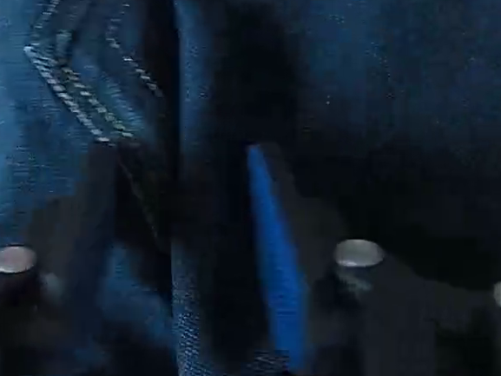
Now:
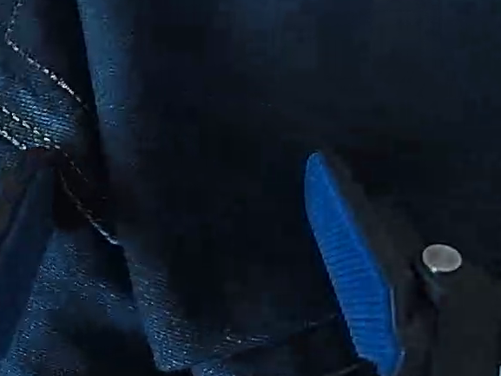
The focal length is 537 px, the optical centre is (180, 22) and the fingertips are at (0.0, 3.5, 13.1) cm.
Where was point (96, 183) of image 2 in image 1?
[164, 188]
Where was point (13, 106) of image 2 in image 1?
[101, 98]
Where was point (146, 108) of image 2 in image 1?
[222, 120]
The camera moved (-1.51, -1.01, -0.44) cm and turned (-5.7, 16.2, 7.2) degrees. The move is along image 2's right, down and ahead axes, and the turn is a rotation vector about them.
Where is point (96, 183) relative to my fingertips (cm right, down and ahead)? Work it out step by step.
Match in image 1: (164, 188)
Lens distortion: small
With the camera's turn undone = (164, 188) rotated by (5.7, -16.2, -7.2) degrees = (28, 147)
Shift in x = 28 − 96 = -68 px
Pixels from centre = 28 − 180 = -152 px
Depth = (focal length × move right − pixels from centre × move ahead) / shift = (537 × (-1.51) − (-152) × (-0.44)) / (-68) = (-810.87 − 66.88) / (-68) = -877.75 / (-68) = 12.9 cm
Right of the camera ≈ -2.1 cm
Down from the camera ≈ 4.0 cm
Offset = (right, down, depth) − fingertips = (-2.1, 4.0, 12.9) − (0.0, 3.5, 13.1) = (-2.1, 0.5, -0.2) cm
Between the fingers? maybe
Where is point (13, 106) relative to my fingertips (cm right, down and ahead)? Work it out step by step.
Match in image 1: (101, 98)
Lens distortion: too large to triangulate
Depth ≈ 13.3 cm
Right of the camera ≈ -4.3 cm
Down from the camera ≈ 2.2 cm
Offset = (right, down, depth) − fingertips = (-4.3, 2.2, 13.3) − (0.0, 3.5, 13.1) = (-4.3, -1.3, 0.2) cm
Between the fingers? maybe
